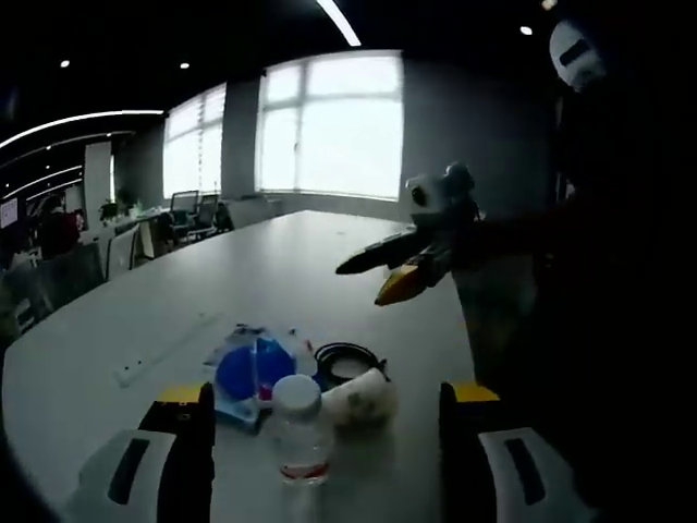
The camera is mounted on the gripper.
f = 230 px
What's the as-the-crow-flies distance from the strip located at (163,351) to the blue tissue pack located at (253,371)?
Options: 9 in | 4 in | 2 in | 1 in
9 in
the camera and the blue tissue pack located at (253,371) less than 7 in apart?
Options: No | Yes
No
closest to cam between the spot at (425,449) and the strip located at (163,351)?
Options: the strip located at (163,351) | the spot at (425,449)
the spot at (425,449)
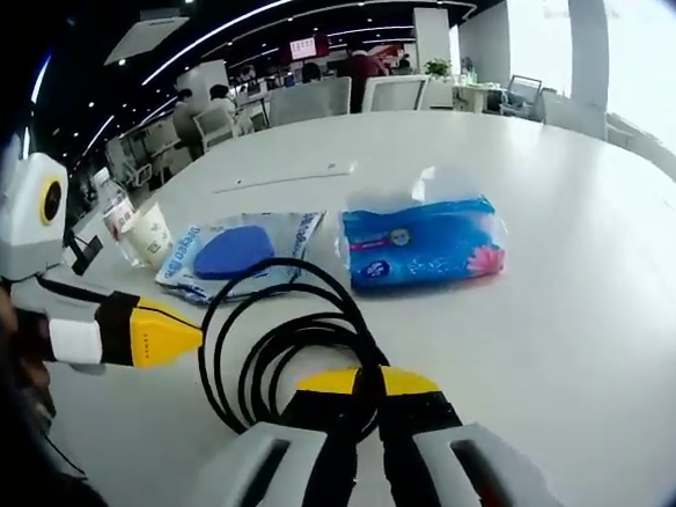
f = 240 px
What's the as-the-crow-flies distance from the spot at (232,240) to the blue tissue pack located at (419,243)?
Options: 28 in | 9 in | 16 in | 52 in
9 in
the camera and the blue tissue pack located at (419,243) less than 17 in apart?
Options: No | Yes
Yes
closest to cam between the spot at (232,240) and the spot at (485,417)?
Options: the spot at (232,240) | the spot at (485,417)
the spot at (485,417)
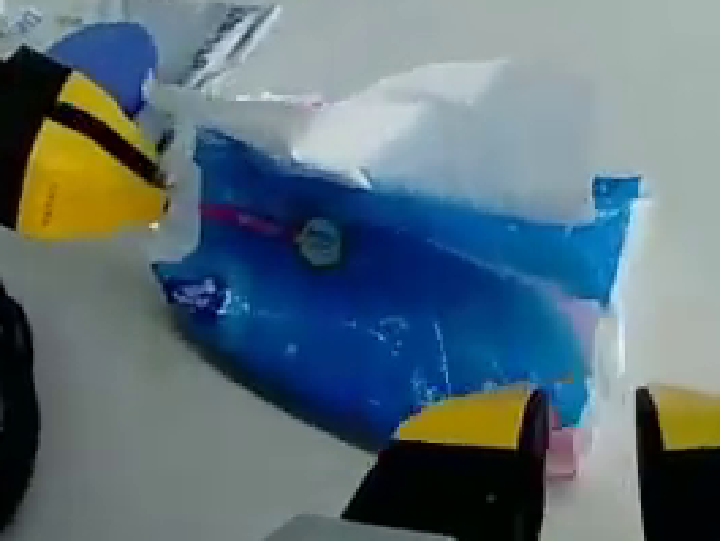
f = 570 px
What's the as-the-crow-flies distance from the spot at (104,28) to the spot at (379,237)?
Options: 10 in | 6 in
10 in
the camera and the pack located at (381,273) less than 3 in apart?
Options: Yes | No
No
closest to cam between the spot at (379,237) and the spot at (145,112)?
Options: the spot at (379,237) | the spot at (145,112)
the spot at (379,237)
